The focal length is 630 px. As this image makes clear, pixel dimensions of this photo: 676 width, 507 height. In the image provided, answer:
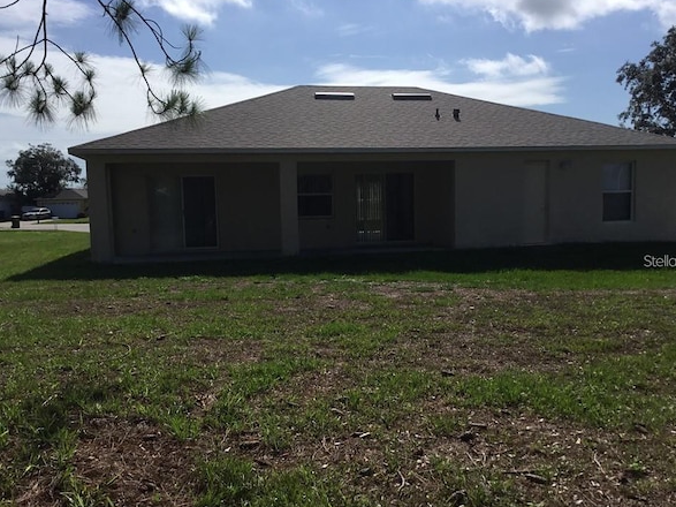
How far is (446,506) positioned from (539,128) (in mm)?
14384

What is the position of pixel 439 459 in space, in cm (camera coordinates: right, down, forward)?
(57, 115, 349)

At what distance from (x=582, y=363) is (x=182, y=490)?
3.52 meters

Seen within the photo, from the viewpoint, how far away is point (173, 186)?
15.0 meters

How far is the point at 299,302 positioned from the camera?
8326 mm

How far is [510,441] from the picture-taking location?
3.69 metres

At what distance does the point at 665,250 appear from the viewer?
45.8ft

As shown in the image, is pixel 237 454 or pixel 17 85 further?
pixel 17 85

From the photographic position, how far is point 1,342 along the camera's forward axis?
19.8 ft

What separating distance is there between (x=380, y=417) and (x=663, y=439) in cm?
170

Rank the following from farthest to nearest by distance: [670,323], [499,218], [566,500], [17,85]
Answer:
[499,218] → [670,323] → [17,85] → [566,500]

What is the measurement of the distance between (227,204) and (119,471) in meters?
12.0

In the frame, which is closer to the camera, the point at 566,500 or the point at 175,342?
the point at 566,500

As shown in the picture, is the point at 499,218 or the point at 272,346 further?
the point at 499,218

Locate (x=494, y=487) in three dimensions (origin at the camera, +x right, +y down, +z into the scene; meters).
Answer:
(0.79, 1.19, 3.16)

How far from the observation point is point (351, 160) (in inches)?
552

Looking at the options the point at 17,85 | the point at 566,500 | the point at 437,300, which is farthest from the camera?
the point at 437,300

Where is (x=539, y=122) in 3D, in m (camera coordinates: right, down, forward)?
(5.31, -3.44, 16.50)

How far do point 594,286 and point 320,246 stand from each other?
774cm

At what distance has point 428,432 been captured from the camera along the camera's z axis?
3.83m

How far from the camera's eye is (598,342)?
589 cm

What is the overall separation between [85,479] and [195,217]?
12194 millimetres

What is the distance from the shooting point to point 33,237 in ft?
82.7
